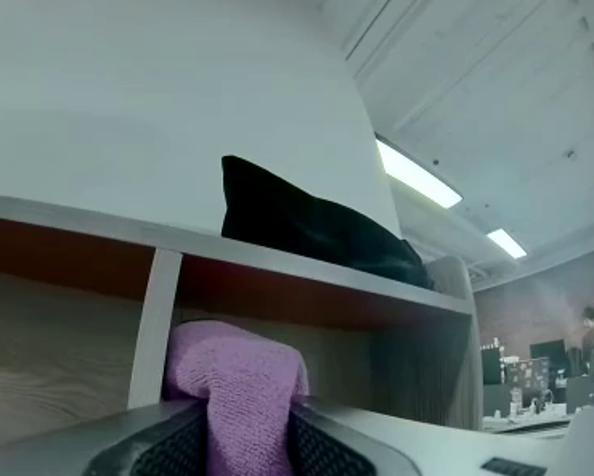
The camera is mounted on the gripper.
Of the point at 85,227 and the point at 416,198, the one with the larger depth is the point at 416,198.
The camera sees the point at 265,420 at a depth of 0.07 m.
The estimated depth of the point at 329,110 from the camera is 0.52 m.
